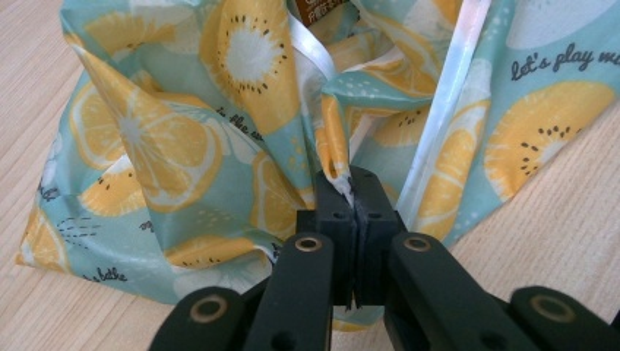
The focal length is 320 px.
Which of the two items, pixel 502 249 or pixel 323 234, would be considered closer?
pixel 323 234

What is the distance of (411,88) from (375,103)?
0.70 inches

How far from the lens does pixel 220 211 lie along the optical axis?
0.098 metres

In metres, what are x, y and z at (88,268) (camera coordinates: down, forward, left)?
(0.039, 0.134, 0.094)

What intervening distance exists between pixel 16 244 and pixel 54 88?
0.289 feet

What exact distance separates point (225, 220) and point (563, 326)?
0.083 meters

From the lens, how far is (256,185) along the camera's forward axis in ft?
0.331

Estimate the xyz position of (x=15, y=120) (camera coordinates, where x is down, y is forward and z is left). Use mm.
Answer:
(-32, 181, 169)

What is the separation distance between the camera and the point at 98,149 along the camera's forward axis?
0.150 metres

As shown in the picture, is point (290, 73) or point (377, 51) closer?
point (290, 73)

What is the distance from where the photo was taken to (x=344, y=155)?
9.3 cm

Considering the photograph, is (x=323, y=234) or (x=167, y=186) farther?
(x=167, y=186)

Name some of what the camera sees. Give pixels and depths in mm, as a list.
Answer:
- cloth [332, 155]: 93 mm

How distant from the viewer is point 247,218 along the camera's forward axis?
0.330 ft

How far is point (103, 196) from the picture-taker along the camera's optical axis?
0.135m

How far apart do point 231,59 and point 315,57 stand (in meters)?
0.036

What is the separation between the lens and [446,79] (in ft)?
0.314

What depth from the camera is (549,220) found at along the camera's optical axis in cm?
11.6
